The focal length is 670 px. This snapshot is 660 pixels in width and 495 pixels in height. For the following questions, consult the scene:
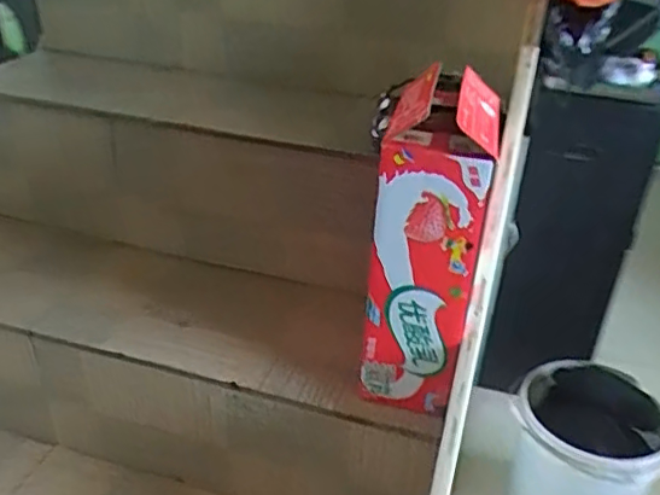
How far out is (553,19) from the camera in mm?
1006

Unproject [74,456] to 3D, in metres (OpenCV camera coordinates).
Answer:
(-0.408, 0.334, 1.081)

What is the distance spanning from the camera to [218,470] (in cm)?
100.6

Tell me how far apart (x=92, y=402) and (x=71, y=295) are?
0.169 meters

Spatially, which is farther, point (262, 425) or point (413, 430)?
point (262, 425)

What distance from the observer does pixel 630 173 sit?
5.073 feet

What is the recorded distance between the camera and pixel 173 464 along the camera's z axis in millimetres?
1038

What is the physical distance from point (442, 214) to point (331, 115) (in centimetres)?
49.0

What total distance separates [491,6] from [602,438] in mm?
961

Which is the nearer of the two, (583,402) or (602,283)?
(583,402)

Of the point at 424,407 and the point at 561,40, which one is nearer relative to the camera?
the point at 424,407

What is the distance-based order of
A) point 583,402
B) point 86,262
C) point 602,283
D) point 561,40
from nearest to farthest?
point 561,40, point 86,262, point 583,402, point 602,283

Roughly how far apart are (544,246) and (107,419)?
3.590ft

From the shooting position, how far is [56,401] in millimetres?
1053

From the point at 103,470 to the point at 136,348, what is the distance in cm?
25.5

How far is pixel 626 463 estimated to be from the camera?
1296 millimetres

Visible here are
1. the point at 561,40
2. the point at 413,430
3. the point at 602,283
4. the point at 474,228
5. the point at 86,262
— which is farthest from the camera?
the point at 602,283

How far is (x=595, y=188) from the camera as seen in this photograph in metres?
1.556

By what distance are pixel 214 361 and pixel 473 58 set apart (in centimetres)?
64.4

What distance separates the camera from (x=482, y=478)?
5.504 feet

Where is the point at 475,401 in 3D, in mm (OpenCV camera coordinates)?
(412, 434, 1896)

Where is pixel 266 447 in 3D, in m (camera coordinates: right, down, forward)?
(-0.089, 0.278, 0.940)

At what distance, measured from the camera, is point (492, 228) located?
32.60 inches
